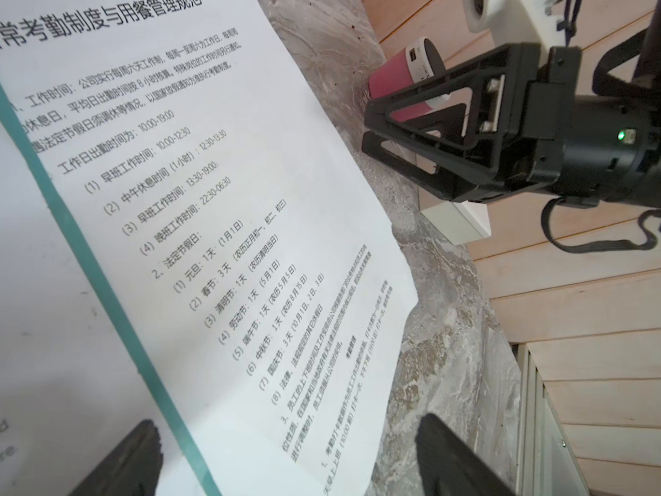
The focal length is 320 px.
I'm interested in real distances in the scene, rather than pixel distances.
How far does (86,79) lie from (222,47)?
0.089 meters

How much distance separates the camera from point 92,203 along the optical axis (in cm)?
11.1

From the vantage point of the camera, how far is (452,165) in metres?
0.201

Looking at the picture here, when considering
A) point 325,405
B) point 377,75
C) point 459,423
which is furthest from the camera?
point 377,75

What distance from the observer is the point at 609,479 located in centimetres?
56.7

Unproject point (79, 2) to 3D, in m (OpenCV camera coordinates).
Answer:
(-0.108, -0.099, 0.126)

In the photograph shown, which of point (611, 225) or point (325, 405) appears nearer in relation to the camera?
point (325, 405)

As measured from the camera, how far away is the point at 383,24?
17.69 inches

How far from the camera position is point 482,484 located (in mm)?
71

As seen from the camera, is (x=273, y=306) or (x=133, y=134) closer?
(x=133, y=134)

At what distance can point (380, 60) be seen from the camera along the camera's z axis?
0.382 m

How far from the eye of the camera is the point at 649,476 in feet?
1.767

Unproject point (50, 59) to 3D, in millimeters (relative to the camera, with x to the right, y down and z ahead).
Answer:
(-108, -68, 112)

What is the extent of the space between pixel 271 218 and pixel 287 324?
0.182ft

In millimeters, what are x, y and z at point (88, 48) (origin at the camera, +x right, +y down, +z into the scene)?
(-102, -79, 124)

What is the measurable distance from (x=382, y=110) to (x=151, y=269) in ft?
0.522

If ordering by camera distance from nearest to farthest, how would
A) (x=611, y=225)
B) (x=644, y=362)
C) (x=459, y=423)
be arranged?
(x=459, y=423) < (x=611, y=225) < (x=644, y=362)

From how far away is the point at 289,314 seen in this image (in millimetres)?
176

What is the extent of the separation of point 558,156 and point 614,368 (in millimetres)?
461

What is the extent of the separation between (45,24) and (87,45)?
0.57 inches

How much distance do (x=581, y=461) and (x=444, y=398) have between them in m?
0.461

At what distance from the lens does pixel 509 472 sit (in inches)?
14.13

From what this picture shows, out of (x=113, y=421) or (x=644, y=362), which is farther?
(x=644, y=362)
